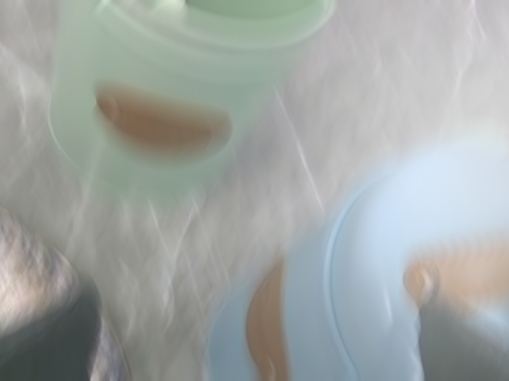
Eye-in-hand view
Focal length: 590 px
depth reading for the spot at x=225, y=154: 30.0cm.
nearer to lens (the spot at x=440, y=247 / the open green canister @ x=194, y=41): The spot at x=440, y=247.
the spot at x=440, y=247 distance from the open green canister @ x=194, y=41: 10.6cm.
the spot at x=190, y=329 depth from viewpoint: 31.2cm.
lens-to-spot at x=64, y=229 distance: 31.0cm.
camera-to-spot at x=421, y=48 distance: 46.5cm.
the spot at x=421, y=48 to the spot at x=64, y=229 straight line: 30.7cm.
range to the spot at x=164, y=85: 22.6cm.
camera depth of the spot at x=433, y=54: 46.8cm.
